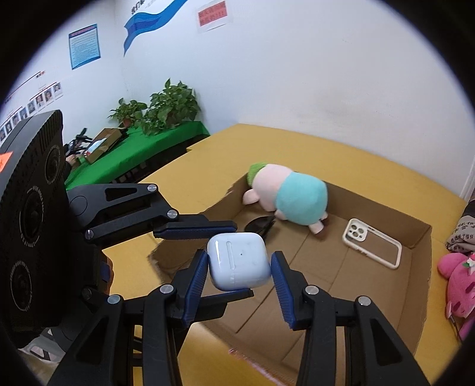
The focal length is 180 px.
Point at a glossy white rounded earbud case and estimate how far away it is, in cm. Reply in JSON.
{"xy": [239, 260], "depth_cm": 11.3}
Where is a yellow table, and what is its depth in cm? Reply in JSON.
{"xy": [208, 166], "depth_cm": 63.9}
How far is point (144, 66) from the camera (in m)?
1.182
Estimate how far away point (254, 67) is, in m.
0.720
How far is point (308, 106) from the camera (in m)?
0.696
